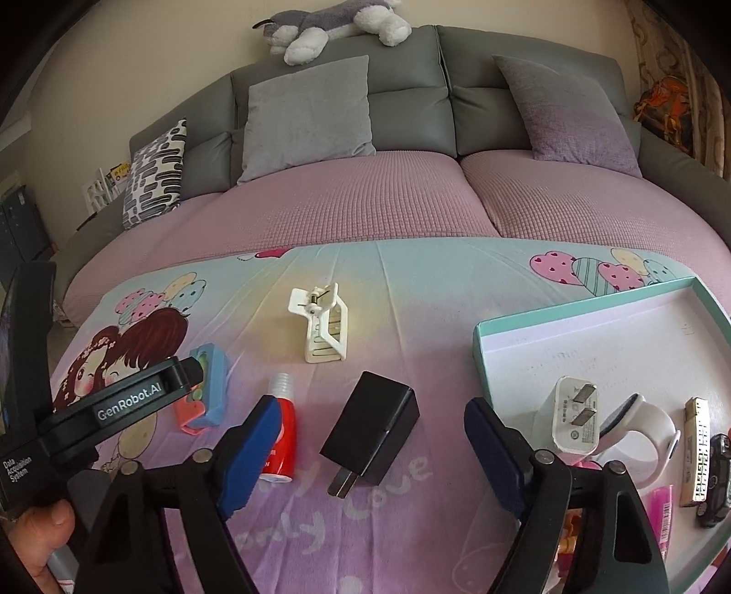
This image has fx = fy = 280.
- lens-to-spot at pixel <431, 202> distance: 39.5 cm
- the spot at pixel <449, 405> → the teal-rimmed tray at <571, 306> length: 11.3 cm
- the black charger at <373, 427> depth value: 12.9 cm
- the white charger at <571, 418> range from camera: 10.2 cm
